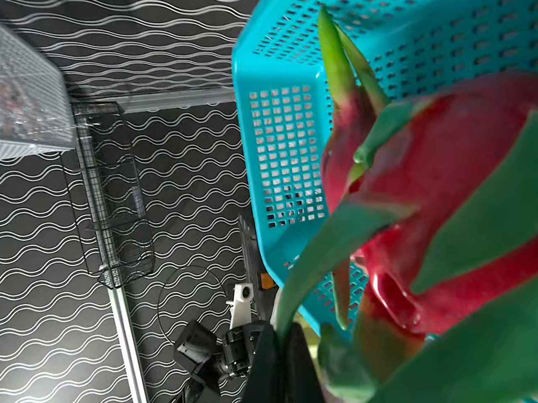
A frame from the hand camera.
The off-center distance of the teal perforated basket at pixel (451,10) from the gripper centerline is 11 cm to the right.
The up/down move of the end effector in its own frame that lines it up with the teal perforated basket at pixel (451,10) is 10 cm up.
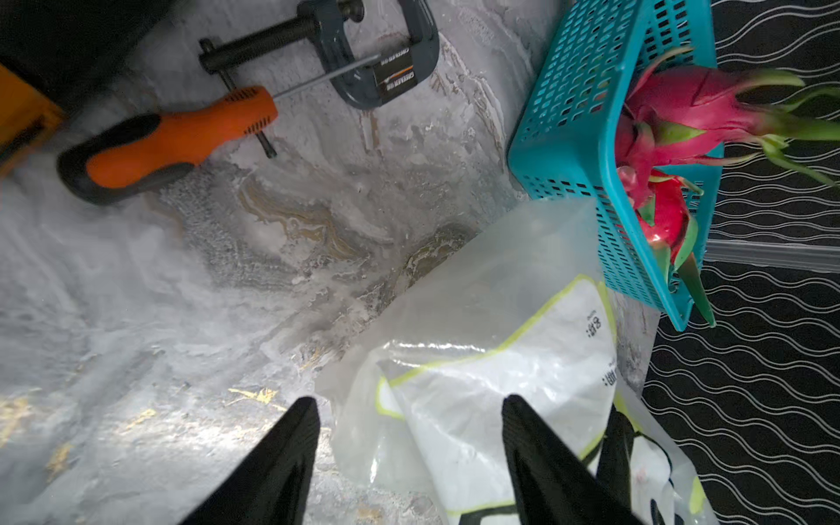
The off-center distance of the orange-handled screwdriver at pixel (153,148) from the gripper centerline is 10 cm to the left.
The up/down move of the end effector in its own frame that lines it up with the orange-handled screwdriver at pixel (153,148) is 7 cm up.
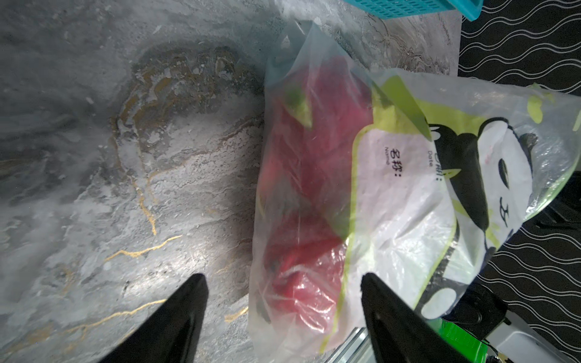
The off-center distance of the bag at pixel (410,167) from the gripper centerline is 7 cm to the right.
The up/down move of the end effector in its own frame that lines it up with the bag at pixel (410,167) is 4 cm up.
